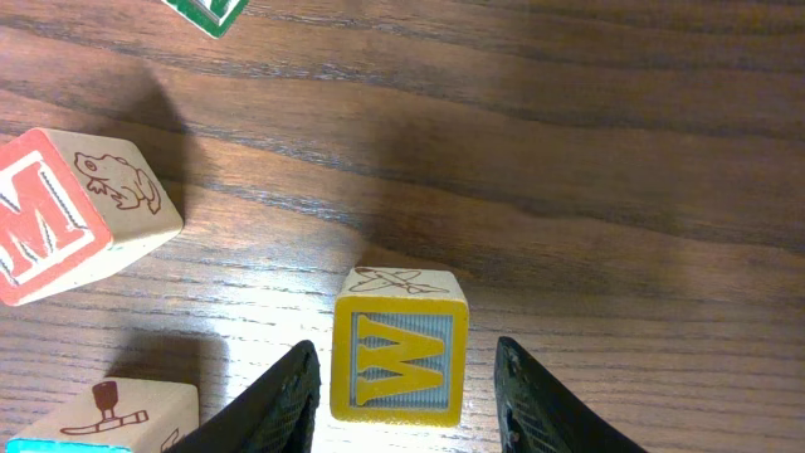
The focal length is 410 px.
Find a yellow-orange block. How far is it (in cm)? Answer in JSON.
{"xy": [400, 331], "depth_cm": 8.8}
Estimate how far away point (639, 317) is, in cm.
11.9
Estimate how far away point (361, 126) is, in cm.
11.5
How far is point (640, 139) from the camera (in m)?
0.114
